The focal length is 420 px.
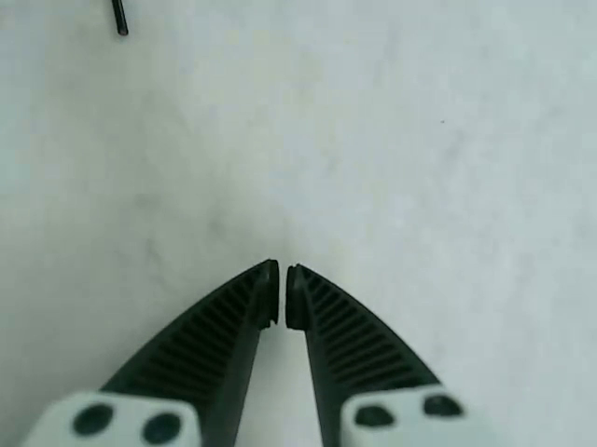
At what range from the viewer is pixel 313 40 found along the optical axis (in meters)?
0.14

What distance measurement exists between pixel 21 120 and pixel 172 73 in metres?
0.05

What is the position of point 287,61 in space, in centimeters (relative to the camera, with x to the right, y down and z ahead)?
(-0.7, -5.6, 14.4)

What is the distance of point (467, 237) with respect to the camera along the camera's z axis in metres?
0.14

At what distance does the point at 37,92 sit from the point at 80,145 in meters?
0.02

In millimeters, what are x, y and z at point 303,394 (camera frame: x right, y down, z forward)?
(-2, 54, 134)

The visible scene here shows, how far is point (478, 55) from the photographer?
0.476 ft

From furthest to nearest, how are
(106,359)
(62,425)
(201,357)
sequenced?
(106,359), (201,357), (62,425)

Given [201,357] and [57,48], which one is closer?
[201,357]

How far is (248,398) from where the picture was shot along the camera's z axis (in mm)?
133

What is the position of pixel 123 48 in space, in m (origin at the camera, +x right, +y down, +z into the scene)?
(-0.063, -0.060, 0.144)

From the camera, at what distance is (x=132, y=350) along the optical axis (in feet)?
0.44

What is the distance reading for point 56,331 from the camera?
0.445 feet

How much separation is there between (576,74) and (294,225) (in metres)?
0.11

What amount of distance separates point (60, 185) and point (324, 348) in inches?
4.13

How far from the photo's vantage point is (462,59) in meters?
0.14

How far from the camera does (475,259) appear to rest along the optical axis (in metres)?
0.14

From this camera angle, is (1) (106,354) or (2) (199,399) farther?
(1) (106,354)

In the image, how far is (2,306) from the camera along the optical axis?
13.6 centimetres

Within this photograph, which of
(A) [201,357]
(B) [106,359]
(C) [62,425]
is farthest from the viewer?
(B) [106,359]

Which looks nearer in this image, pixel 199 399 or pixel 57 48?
pixel 199 399

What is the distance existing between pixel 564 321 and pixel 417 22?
11.1 cm

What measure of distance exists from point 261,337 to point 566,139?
0.12m
